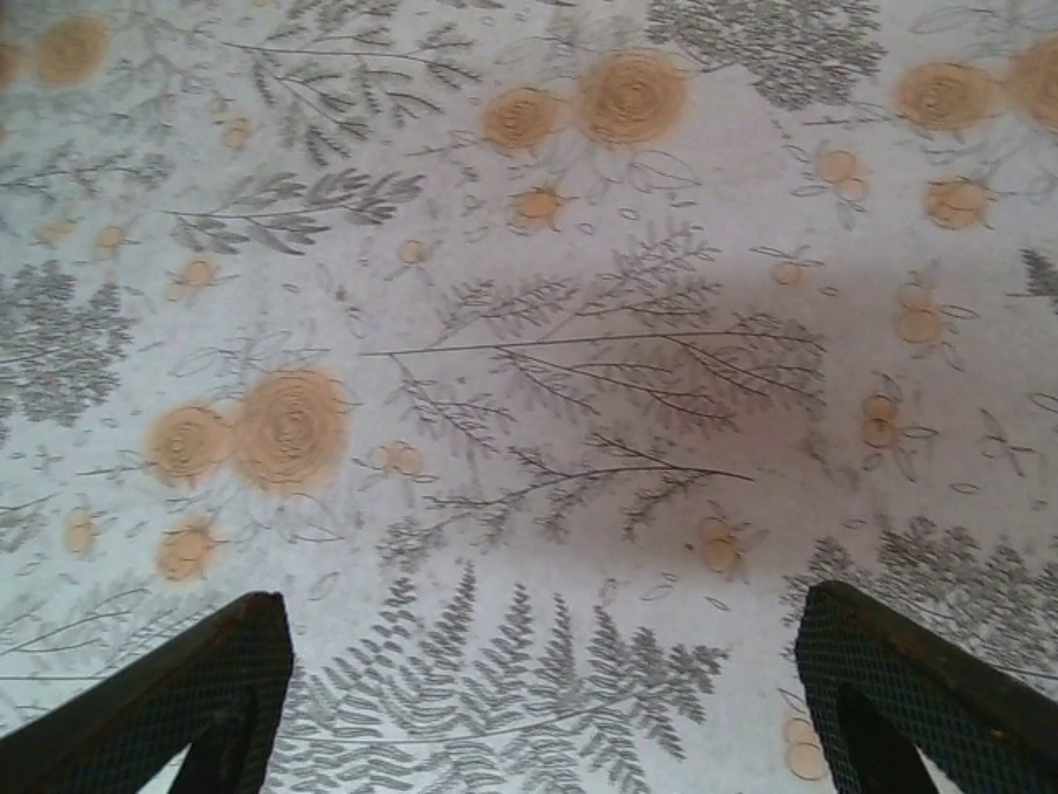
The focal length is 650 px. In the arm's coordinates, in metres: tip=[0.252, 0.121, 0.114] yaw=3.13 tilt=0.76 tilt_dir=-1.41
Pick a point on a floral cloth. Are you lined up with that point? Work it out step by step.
Floral cloth: pixel (531, 334)
Where the gripper would land if lowered vertically: (600, 601)
Offset right in the image ~ -0.019 m
Offset up in the image ~ 0.088 m
Image right, in the arm's axes = (cos(yaw), sin(yaw)) = (cos(3.13), sin(3.13)) = (-1.000, 0.012)
Image up, in the arm's axes = (-sin(yaw), cos(yaw)) = (-0.012, -1.000)
Move = offset right * image right + offset up * image up = -0.019 * (-1.000, 0.012) + 0.088 * (-0.012, -1.000) = (0.018, -0.088) m
New position = tip + move = (0.252, 0.121) + (0.018, -0.088) = (0.270, 0.033) m
Distance to move = sqrt(0.018**2 + (-0.088)**2) = 0.090 m
Lined up (within 0.02 m)? 0.090 >= 0.02, so no
